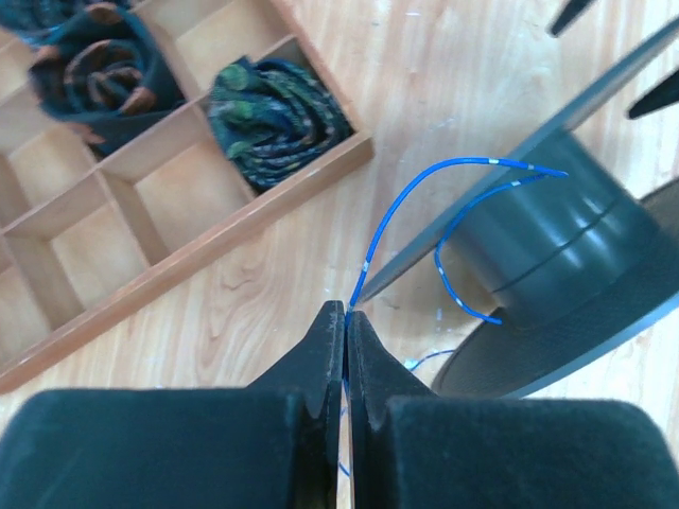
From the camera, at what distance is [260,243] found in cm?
35.2

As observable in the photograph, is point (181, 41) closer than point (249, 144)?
No

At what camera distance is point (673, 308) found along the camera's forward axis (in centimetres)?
12.9

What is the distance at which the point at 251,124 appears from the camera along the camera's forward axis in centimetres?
30.2

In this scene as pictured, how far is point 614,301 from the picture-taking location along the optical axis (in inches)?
6.50

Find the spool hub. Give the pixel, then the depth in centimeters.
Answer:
(570, 228), 19.1 centimeters

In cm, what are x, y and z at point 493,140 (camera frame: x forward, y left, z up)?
(33.3, -11.3, 8.3)

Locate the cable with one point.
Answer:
(398, 200)

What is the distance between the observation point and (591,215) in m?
0.19

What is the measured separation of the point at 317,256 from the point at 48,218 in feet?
0.67

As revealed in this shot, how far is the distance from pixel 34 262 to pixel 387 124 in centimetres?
28.3

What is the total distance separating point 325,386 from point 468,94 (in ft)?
1.01

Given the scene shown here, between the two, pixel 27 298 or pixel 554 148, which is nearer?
pixel 554 148

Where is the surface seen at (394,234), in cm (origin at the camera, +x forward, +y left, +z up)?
(33.8, -4.0, 1.4)

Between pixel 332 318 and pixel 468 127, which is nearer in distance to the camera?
pixel 332 318

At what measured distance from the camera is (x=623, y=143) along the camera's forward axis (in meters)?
0.32

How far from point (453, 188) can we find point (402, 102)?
2.99 inches

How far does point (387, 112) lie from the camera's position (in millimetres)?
346

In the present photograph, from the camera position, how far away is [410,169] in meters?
0.34
